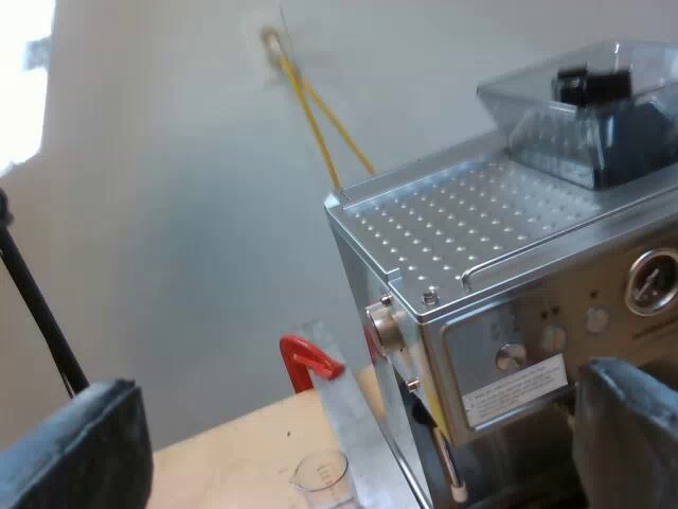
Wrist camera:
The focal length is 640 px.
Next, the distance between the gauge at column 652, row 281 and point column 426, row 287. 14 cm
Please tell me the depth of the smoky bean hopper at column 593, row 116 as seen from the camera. 45 cm
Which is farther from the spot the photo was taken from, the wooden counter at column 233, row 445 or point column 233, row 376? point column 233, row 376
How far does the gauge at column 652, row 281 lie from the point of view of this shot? 41 cm
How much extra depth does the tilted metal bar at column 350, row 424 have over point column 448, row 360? 35 cm
